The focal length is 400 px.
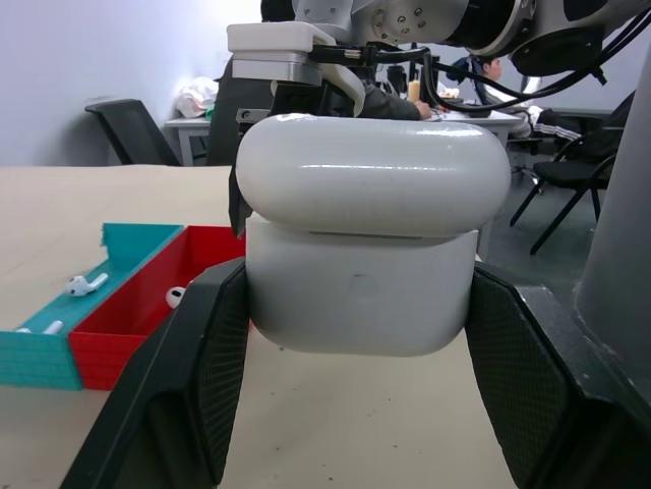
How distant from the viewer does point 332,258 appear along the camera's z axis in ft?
0.270

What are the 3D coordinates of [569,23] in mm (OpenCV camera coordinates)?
(170, -152, 270)

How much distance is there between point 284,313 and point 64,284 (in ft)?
1.155

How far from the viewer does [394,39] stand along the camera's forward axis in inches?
11.63

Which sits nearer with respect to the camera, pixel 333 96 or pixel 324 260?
pixel 324 260

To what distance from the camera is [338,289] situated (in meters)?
0.084

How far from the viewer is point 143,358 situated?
64mm

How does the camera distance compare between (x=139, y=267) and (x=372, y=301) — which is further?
(x=139, y=267)

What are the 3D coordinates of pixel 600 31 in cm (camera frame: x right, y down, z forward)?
(19.0, -14.5, 26.6)

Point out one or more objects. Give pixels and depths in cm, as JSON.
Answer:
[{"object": "case", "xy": [365, 245], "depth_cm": 8.1}]

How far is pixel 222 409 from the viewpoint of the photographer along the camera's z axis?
0.235 ft

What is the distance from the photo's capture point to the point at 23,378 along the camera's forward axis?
0.237 meters

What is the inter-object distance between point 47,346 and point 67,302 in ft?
0.347

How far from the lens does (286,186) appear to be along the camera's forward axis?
2.90 inches

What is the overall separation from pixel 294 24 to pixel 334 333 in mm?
165

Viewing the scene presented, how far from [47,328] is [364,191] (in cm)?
29.7

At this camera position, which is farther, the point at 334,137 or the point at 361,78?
the point at 361,78

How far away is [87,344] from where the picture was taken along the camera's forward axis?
0.730ft
